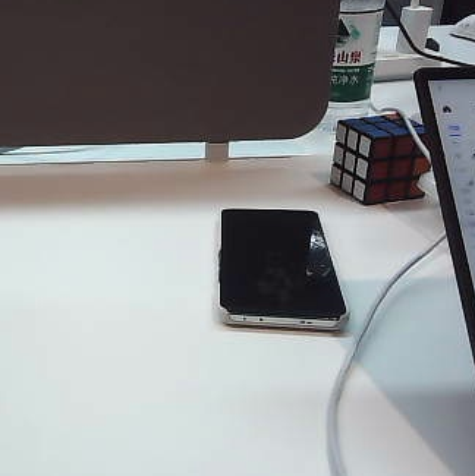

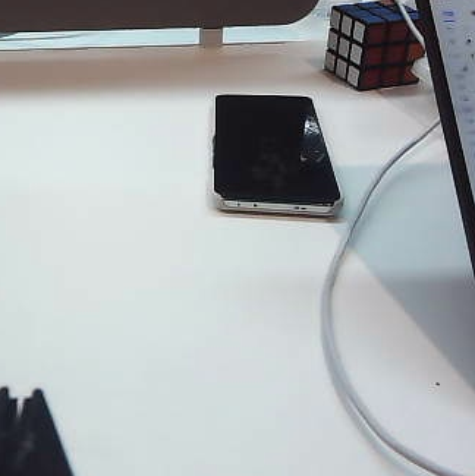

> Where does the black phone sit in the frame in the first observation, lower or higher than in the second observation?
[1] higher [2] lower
[2] lower
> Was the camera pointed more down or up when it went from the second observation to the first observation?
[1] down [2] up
[2] up
